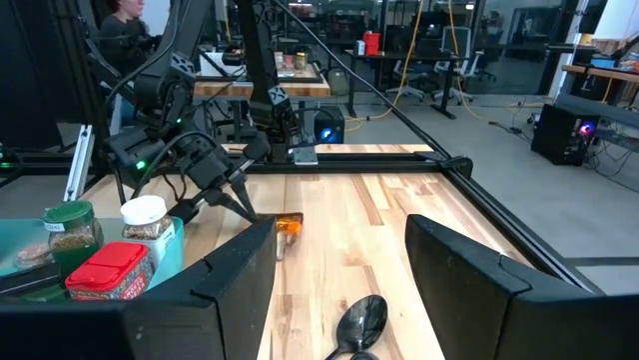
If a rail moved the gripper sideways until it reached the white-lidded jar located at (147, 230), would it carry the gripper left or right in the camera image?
left
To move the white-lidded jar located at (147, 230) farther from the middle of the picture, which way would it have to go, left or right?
left
